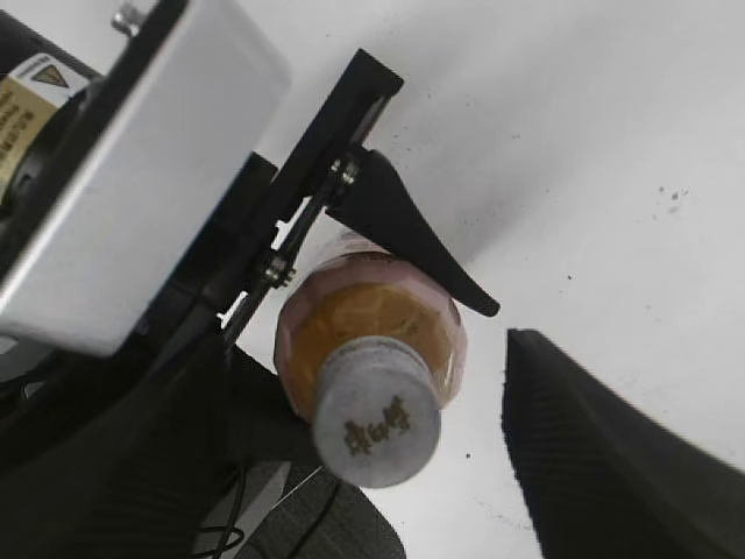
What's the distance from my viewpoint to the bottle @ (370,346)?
The camera is 13.1 cm from the bottle @ (370,346).
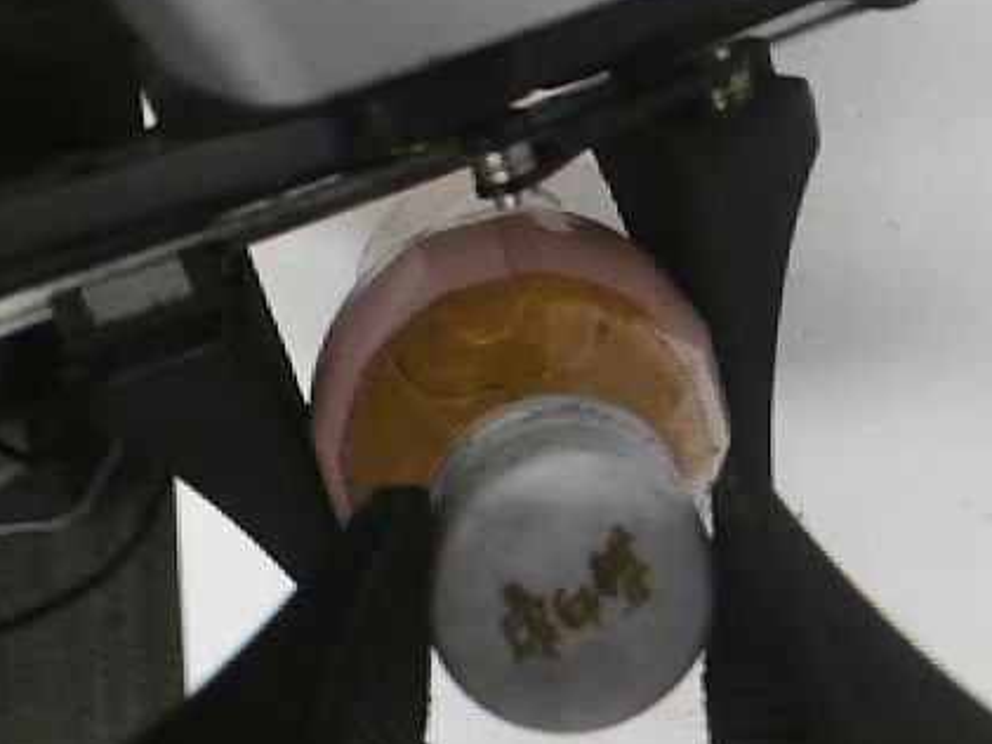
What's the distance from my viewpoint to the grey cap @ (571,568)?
The camera is 10.6 cm from the grey cap @ (571,568).
